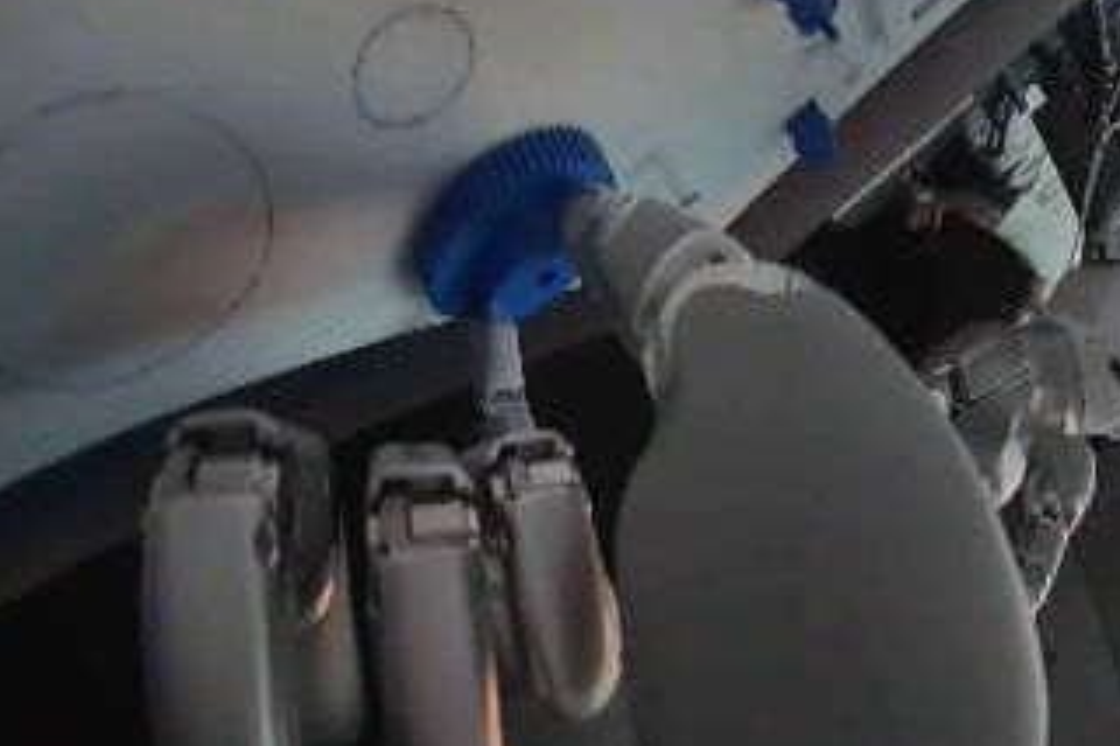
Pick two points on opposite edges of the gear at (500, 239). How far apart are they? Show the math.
Actual size ≈ 5.7 cm
Edges: (426, 293), (608, 163)
Size in pixels = √((608 - 426)² + (293 - 163)²) = 224 px
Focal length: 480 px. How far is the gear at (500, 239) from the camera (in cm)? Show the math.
Distance = focal length × actual size / size in pixels = 480 × 5.7 / 224 = 12.2 cm
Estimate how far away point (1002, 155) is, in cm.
111.5
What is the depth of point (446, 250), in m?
0.11
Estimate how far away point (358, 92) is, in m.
0.07
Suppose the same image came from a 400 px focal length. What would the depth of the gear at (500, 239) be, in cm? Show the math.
Distance = focal length × actual size / size in pixels = 400 × 5.7 / 224 = 10.2 cm
